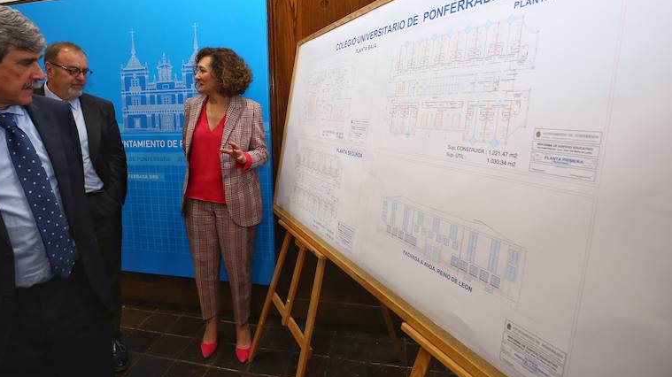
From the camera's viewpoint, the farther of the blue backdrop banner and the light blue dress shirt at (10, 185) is the blue backdrop banner.
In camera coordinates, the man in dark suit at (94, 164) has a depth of one hundred eighty-three centimetres.
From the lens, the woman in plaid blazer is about one hundred ninety-one centimetres away.
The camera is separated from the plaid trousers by one hundred ninety-nine centimetres.
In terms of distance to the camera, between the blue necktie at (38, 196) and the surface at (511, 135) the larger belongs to the blue necktie at (38, 196).
